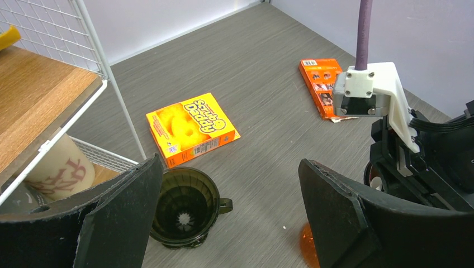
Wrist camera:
What's the distance from my viewpoint to the orange box near (192,128)? Round it. -> 44 centimeters
What does the orange box near (192,128) measure across? Round it. -> 13 centimeters
Please compute the straight-line distance between the orange box near (192,128) and the amber dripper near (307,243). Round it. -> 27 centimeters
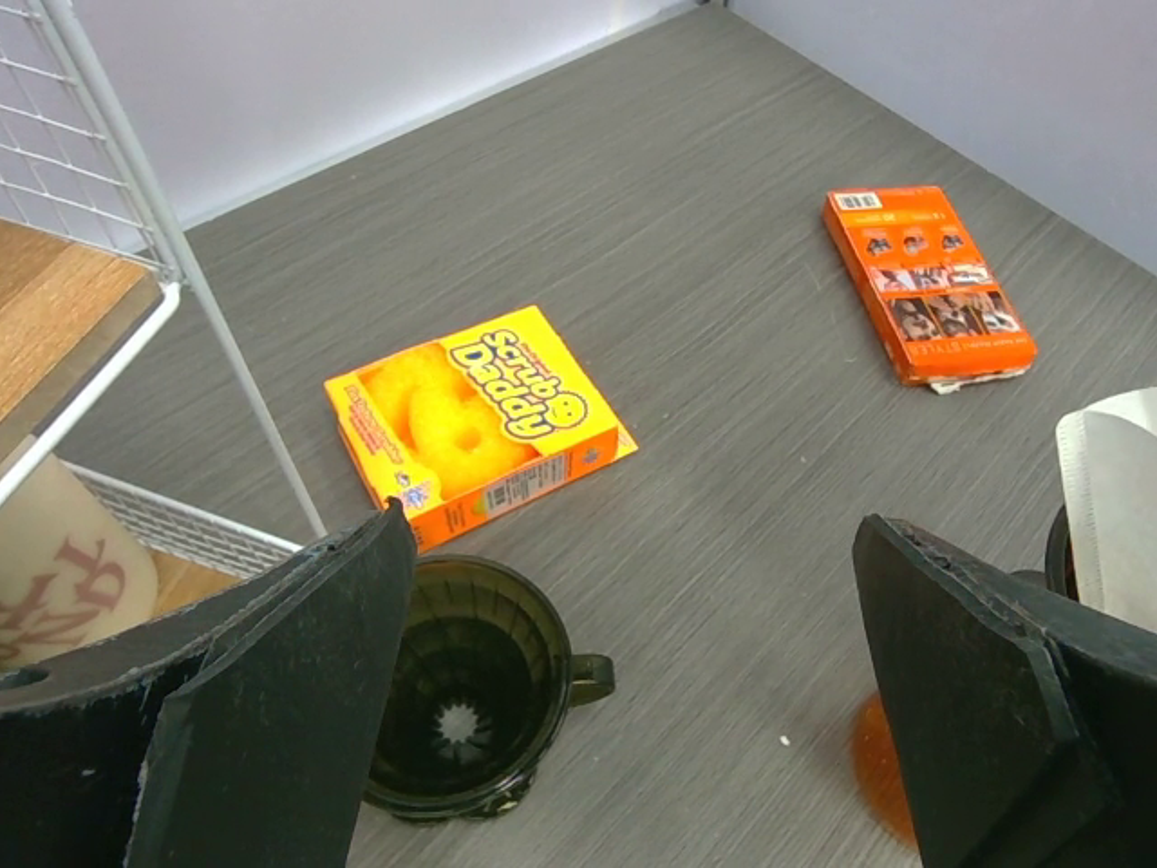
What's the distance from my viewpoint to the orange box near (476,416)? Round it. -> 44 centimeters
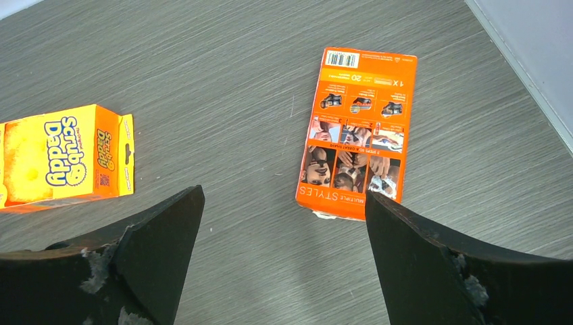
What's the distance from my viewpoint to the Scrub Daddy box near (66,152)? Round it. -> 32 centimeters
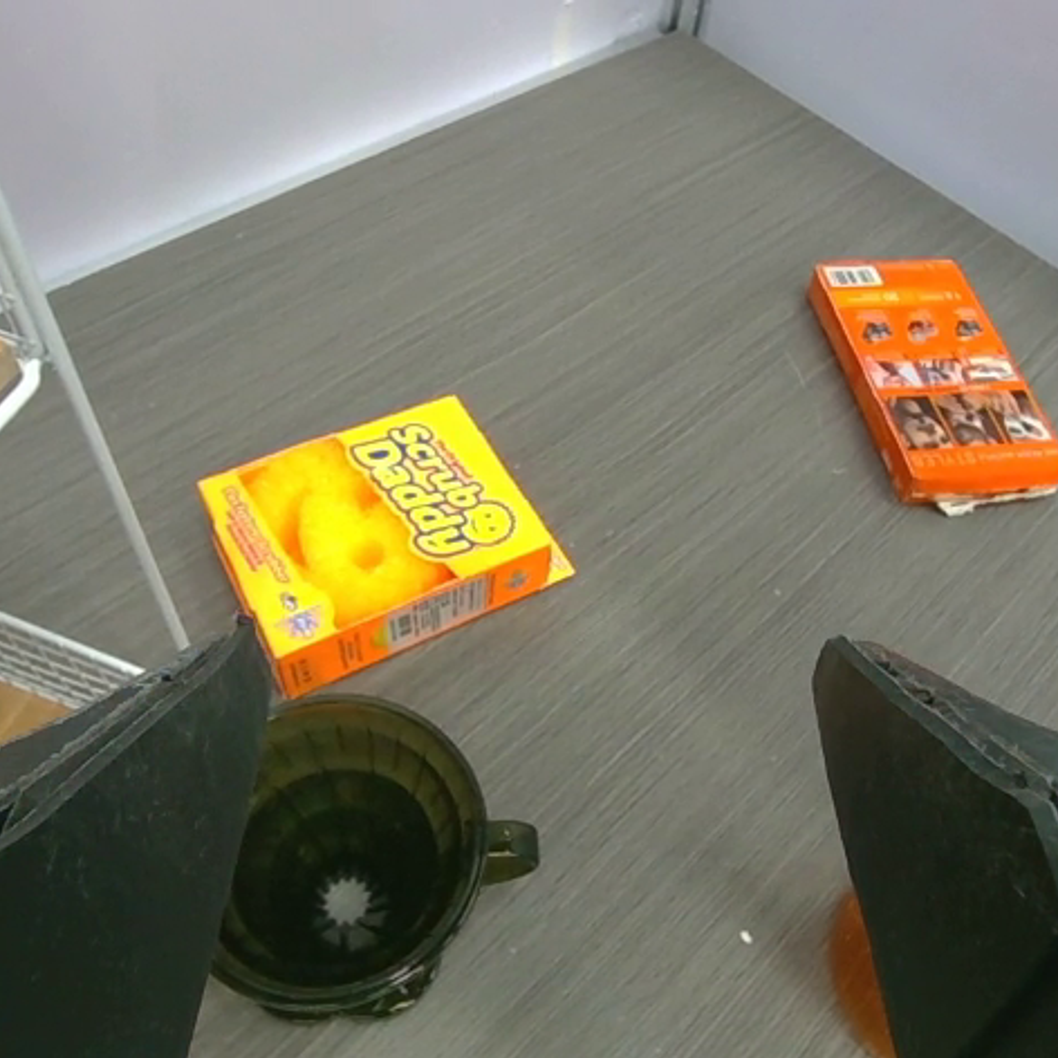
What's the distance from my viewpoint to the orange box near (379,532)? Round it. -> 45 centimeters
